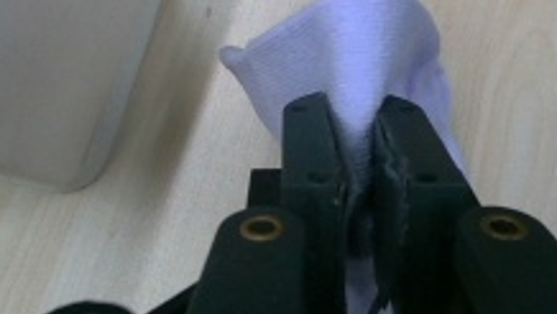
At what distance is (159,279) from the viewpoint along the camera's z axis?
0.658ft

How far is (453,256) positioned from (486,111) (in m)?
0.14

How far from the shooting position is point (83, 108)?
18.9cm

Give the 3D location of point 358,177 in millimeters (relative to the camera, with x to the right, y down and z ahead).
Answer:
(15, 4, 103)

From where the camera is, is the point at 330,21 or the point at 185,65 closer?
the point at 330,21

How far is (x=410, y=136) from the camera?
0.09 metres

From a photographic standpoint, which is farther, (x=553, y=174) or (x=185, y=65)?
(x=185, y=65)

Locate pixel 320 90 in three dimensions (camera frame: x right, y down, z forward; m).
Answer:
(0.009, -0.014, 0.117)

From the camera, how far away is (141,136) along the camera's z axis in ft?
0.69

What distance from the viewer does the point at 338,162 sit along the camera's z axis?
8.7 centimetres

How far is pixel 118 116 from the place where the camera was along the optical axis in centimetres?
20.9

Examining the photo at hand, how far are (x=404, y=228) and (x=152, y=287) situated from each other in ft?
0.47

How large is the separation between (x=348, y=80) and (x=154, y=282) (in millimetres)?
123

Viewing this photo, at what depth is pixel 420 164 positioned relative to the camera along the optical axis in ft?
0.26

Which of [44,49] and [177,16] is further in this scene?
[177,16]

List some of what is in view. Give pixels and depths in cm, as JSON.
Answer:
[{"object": "cloth", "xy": [364, 57], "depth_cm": 10.6}]

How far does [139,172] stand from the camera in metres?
0.21

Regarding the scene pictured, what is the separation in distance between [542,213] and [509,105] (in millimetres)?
40
